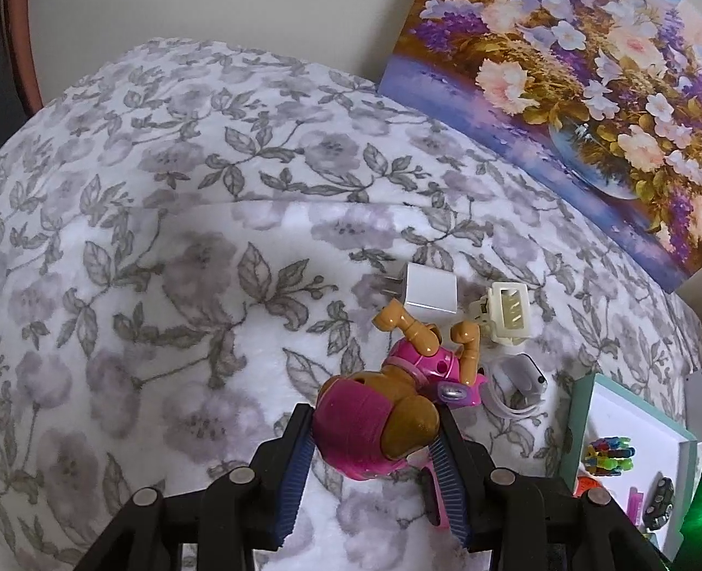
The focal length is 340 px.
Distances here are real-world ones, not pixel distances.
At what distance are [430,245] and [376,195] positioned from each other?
2.85 inches

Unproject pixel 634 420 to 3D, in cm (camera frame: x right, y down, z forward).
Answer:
(32.3, 14.4, 25.5)

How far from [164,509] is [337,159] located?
32.7 cm

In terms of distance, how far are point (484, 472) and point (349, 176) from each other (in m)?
0.296

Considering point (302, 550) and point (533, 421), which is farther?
point (533, 421)

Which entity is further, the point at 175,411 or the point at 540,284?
the point at 540,284

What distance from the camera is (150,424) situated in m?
0.181

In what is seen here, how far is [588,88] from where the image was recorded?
11.14 inches

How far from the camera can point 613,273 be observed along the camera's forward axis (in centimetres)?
35.8

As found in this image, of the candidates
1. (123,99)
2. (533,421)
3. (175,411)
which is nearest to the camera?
(175,411)

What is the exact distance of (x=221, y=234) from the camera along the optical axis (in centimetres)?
25.8

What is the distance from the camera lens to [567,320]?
29.7 centimetres

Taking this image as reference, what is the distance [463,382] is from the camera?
119 millimetres

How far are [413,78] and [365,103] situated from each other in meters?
0.075

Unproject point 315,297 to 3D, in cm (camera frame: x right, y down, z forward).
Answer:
(-2.7, 0.9, 25.1)

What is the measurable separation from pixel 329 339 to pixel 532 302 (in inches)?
8.01

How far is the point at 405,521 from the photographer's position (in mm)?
185

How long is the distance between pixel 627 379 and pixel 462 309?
0.803ft

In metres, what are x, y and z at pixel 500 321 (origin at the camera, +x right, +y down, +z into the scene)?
(0.121, 0.028, 0.252)

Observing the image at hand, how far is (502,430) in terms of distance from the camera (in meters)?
0.229

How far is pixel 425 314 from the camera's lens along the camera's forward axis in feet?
0.803

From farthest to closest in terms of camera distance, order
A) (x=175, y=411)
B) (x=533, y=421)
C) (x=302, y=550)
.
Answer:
(x=533, y=421), (x=175, y=411), (x=302, y=550)

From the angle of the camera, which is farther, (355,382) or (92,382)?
(92,382)
